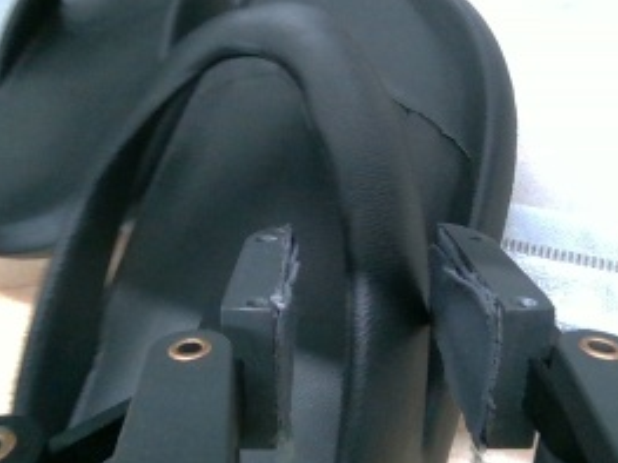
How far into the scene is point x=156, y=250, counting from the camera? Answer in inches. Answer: roughly 6.9 in
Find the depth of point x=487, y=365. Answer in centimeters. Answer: roughly 7.1 cm
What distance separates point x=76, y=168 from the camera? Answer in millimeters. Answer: roughly 187 mm
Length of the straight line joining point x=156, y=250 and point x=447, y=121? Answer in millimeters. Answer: roughly 104 mm
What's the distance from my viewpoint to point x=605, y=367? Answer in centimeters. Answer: roughly 6.3 cm
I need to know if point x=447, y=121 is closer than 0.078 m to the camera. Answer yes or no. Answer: no
